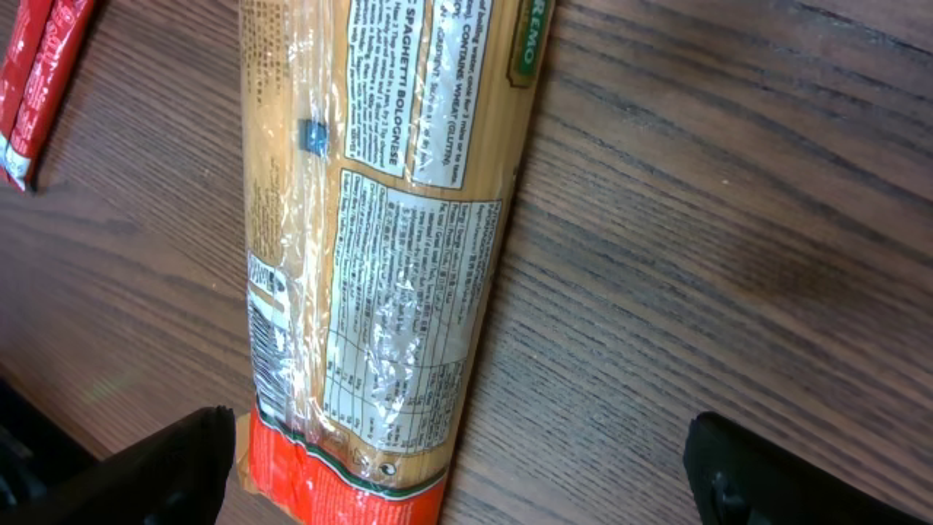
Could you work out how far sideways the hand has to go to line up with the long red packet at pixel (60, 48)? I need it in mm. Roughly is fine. 158 left
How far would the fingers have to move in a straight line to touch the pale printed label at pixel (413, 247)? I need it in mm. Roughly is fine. 45
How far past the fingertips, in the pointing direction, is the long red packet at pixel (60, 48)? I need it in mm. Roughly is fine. 129
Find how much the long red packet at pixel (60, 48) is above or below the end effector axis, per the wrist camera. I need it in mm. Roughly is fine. 70 up
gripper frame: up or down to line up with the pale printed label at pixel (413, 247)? up
